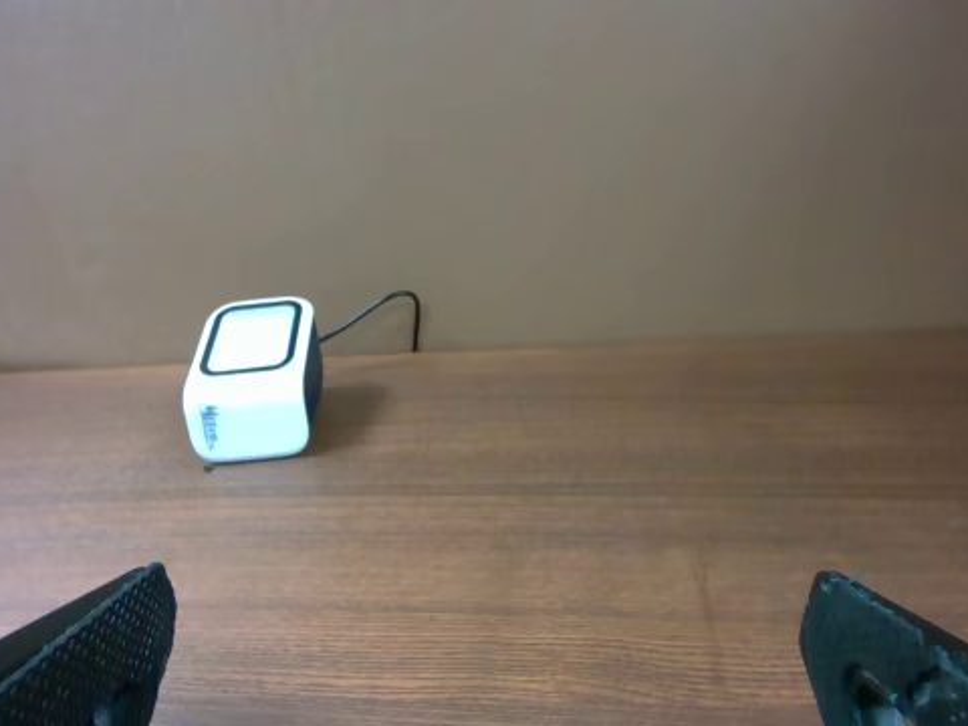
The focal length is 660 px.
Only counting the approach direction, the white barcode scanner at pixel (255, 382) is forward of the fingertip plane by 0.35 m.
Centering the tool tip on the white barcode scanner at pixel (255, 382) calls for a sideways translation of 0.17 m to the left.
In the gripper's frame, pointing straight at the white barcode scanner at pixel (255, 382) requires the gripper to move down.
